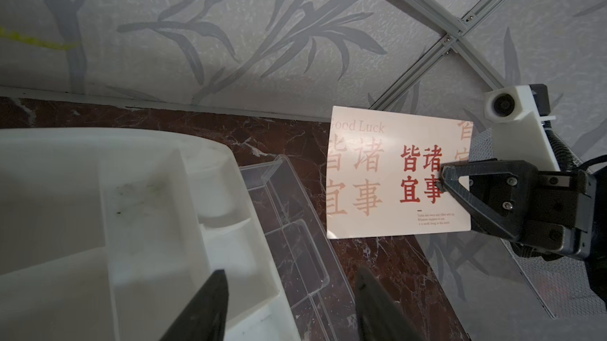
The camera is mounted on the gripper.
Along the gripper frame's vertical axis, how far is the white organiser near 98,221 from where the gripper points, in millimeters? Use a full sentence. The up/down move of the end effector in its own frame that lines it up with the white organiser near 98,221 is 34 mm down.
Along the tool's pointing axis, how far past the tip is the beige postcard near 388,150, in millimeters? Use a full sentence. Measured along the approach axis, the fingertips are short of the beige postcard near 388,150 by 110 mm.
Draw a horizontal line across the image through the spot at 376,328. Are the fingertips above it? Yes.
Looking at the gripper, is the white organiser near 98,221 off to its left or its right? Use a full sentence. Aligning the TCP with the white organiser near 98,221 requires a shift to the left.
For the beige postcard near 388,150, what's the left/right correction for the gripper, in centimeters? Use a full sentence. The TCP must translate sideways to align with the beige postcard near 388,150, by 7.9 cm to the right.
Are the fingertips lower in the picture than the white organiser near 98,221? Yes.
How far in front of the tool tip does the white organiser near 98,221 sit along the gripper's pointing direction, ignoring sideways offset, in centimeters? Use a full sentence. The approach depth from the fingertips to the white organiser near 98,221 is about 6.7 cm.
